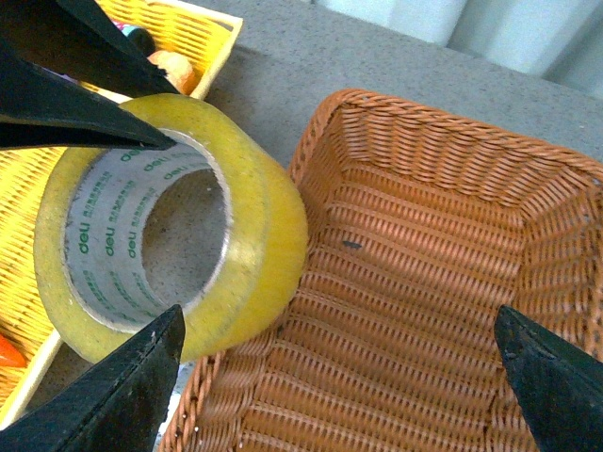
<question>which of the tape at (253, 235) and the basket at (433, 282) does the camera see from farther away</question>
<answer>The basket</answer>
<question>Please compare the surface at (366, 96) and the surface at (368, 32) and say which is nearer to the camera.</question>
<answer>The surface at (366, 96)</answer>
<question>Depth-wise, which is further back, the surface at (71, 276) or the surface at (533, 236)?</question>
<answer>The surface at (533, 236)</answer>
<question>What depth would a depth sensor at the camera report for the surface at (225, 323), in cm?</question>
<answer>Approx. 13.1 cm</answer>
<question>Depth order question: does the surface at (401, 394) come after the surface at (336, 210) going away from the camera? Reply YES or NO.</question>
<answer>NO</answer>
